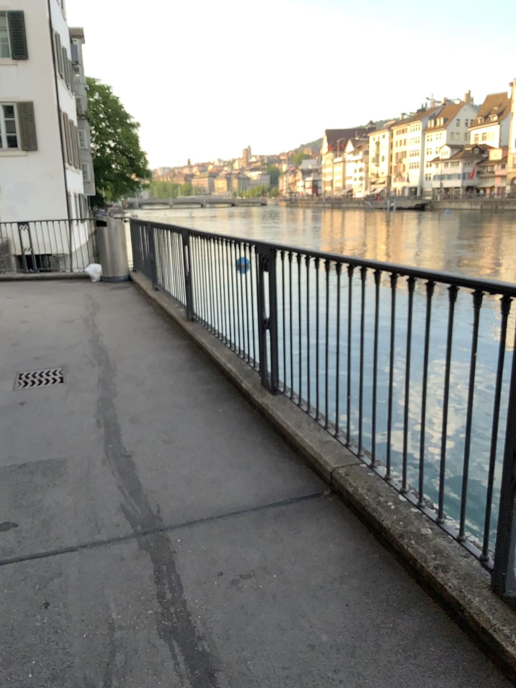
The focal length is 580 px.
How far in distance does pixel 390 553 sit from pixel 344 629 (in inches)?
18.2

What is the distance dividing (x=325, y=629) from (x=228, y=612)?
0.34 meters

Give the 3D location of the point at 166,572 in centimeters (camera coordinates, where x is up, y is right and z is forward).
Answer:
(-90, -36, 226)

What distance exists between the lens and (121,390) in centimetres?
449

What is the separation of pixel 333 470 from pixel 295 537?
0.44 meters

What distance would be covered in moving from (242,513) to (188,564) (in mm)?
418

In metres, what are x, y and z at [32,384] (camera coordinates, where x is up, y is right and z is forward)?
(-0.35, -1.85, 4.72)

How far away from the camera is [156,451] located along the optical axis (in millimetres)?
3336

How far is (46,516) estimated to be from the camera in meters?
2.69

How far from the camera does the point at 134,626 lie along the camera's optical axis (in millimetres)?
1982

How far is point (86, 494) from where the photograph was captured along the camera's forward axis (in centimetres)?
287

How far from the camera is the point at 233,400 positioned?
417cm

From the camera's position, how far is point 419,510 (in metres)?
2.33

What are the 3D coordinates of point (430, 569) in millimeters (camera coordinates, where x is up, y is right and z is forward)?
(-808, 607, 2053)

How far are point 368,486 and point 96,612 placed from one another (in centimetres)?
123

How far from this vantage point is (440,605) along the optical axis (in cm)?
204

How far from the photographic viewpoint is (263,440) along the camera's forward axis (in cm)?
346
